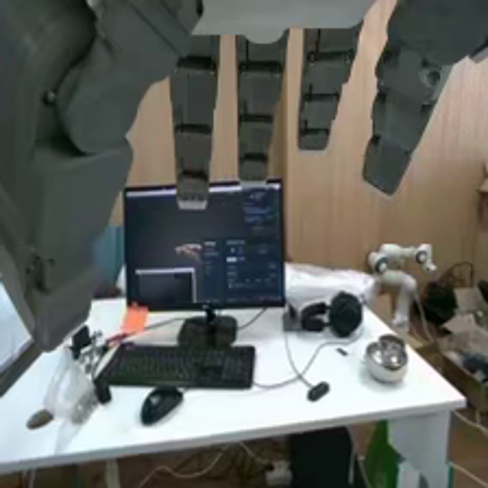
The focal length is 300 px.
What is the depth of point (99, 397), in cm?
76.3
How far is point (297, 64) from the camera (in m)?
2.437
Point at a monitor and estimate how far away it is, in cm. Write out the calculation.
Position in the image: (205, 249)
Edge pixels: (124, 249), (281, 244)
Span in the image = sqrt((281 - 124)**2 + (249 - 244)**2) = 157 px
True span ~ 53.1 cm
Distance from the camera = focal length * true span / span in the image = 300 * 53.1 / 157 = 101.5 cm
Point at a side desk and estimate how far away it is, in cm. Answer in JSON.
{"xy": [325, 406], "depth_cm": 73.7}
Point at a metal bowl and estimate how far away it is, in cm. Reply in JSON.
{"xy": [386, 358], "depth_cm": 82.1}
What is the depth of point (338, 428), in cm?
103.7
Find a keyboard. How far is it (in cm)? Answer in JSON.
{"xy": [181, 367], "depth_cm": 86.7}
